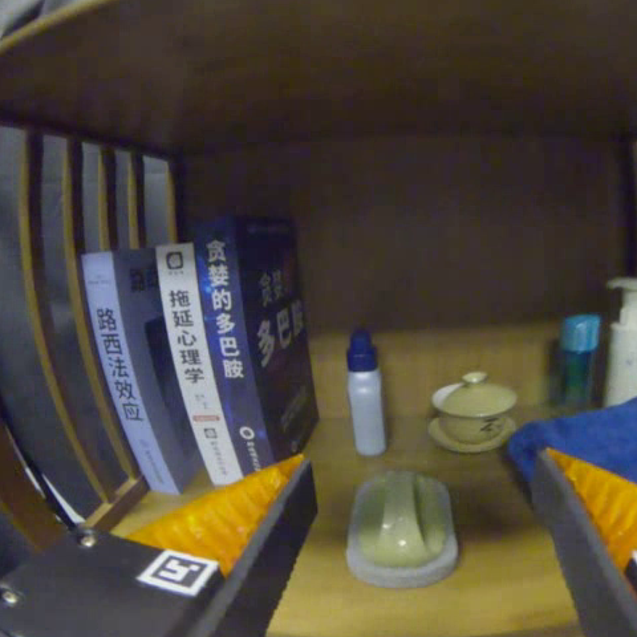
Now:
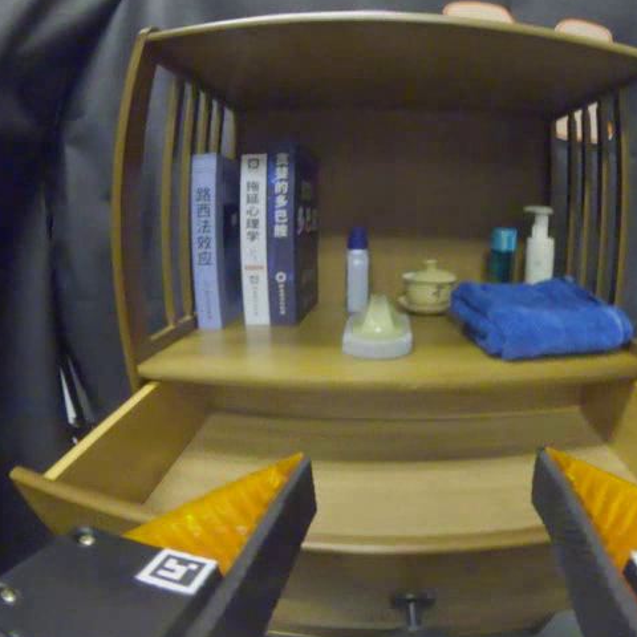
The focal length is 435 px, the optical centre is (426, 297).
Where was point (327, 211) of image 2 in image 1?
[315, 306]
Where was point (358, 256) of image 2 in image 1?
[365, 382]
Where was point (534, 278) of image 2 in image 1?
[623, 385]
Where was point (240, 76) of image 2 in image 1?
[136, 114]
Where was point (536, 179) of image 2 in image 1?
[616, 230]
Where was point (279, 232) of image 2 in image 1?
[231, 371]
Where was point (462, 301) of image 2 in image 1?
[528, 455]
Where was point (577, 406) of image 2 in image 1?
out of view
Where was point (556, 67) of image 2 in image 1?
out of view
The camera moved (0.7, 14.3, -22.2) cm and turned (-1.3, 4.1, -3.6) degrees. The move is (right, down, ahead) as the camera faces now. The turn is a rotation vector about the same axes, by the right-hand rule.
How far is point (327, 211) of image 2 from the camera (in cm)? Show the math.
Match in image 1: (315, 306)
Lens distortion: too large to triangulate
Depth ≈ 68.9 cm
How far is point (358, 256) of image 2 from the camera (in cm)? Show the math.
Match in image 1: (365, 382)
Lens distortion: too large to triangulate
Depth ≈ 61.0 cm
